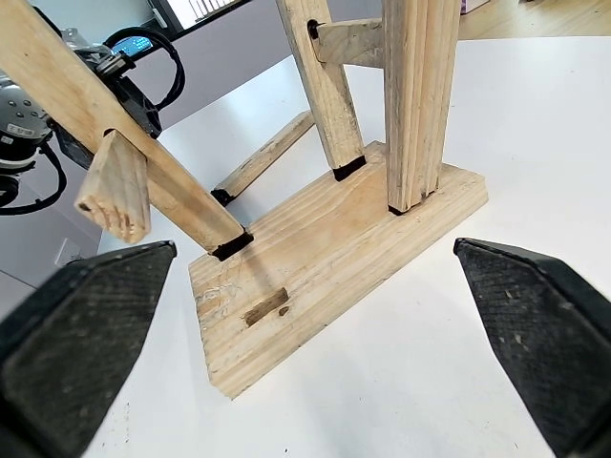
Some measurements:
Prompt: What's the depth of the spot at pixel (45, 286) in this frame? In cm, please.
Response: 5.8 cm

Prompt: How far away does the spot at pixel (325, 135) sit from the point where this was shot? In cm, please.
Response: 26.2 cm

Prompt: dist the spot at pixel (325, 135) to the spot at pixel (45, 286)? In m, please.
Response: 0.238 m

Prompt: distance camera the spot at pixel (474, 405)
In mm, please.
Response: 140 mm

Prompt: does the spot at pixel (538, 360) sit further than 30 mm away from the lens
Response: Yes

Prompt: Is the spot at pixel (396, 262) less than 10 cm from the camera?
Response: No

